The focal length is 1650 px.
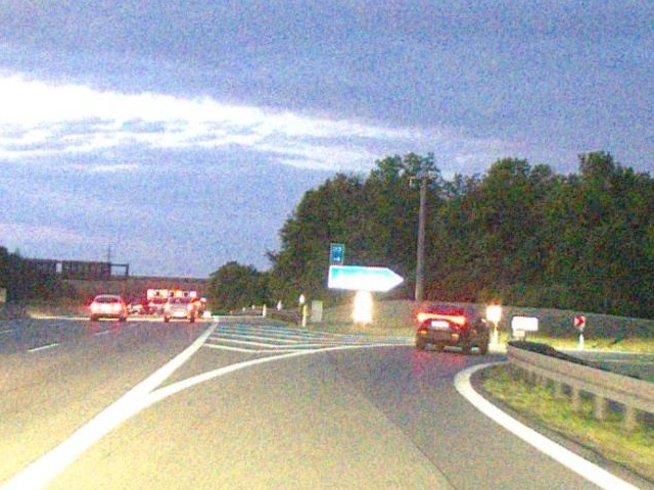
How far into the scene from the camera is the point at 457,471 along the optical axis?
14276 millimetres

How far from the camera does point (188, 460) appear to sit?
14.5 metres

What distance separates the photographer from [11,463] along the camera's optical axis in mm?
14124

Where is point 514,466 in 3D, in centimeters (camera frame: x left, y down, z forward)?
(-170, 192, 1497)

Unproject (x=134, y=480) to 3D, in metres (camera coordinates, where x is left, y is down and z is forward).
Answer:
(1.53, 1.79, 13.09)

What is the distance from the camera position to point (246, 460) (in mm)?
14657

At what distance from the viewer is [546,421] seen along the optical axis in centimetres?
2107

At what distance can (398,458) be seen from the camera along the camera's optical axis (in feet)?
49.9

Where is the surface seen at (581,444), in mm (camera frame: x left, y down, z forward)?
(-2720, 2041, 17585)

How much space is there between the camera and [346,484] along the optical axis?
1302cm

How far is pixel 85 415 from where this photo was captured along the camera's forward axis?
1956cm

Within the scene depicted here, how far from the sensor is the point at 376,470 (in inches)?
557

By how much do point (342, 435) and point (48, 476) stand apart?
5020 mm
